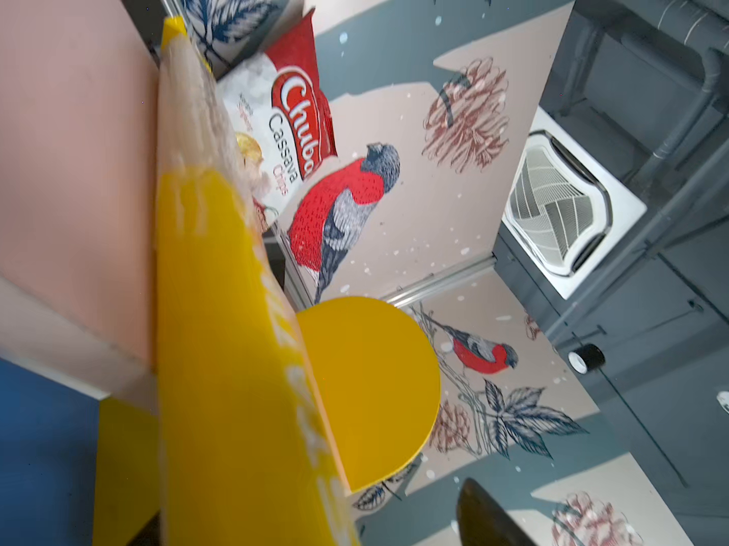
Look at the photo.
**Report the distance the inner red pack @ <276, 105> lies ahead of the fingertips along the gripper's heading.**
Approximately 35.4 cm.

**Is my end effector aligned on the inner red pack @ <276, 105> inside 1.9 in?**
No.

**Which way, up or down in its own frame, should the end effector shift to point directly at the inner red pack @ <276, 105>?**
Up.

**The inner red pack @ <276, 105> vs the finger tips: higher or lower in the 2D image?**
Higher.

